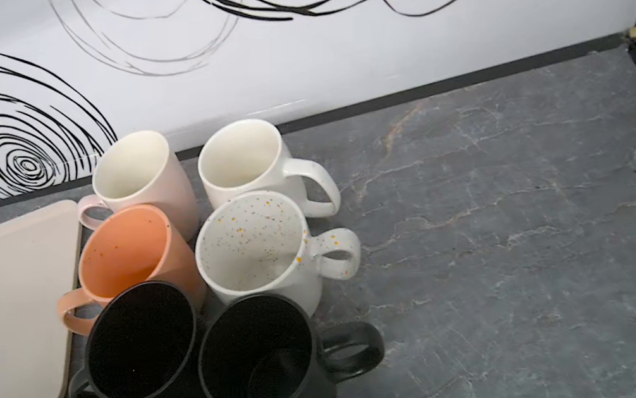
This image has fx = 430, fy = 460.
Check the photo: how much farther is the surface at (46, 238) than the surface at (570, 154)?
0.067 m, approximately.
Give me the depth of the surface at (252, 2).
I'd say 0.455 m.
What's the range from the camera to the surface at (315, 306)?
Maybe 0.357 m.
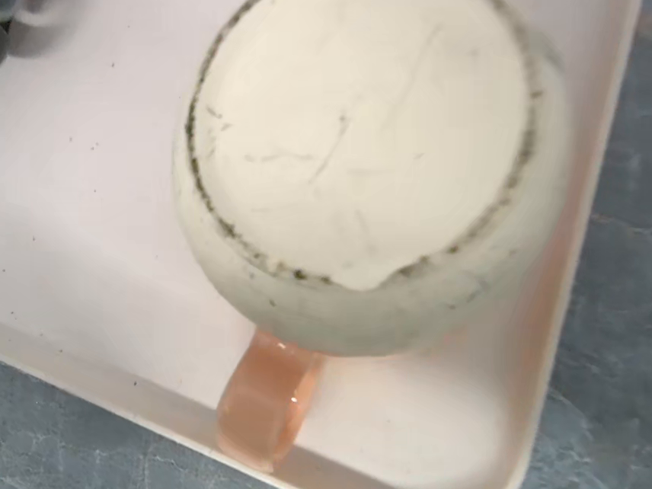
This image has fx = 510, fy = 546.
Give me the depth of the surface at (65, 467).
I'd say 0.188 m.
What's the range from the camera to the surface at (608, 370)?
Maybe 0.189 m.
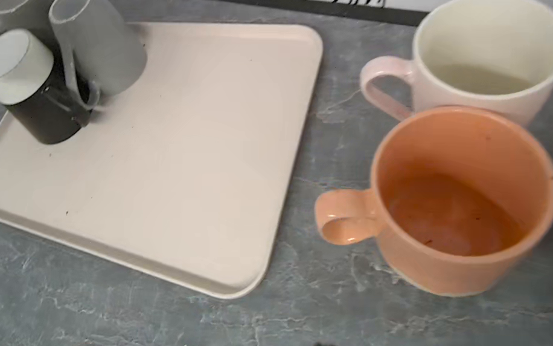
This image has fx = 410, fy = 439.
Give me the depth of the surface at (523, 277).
I'd say 0.310 m.
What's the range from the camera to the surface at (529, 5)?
Maybe 0.275 m.
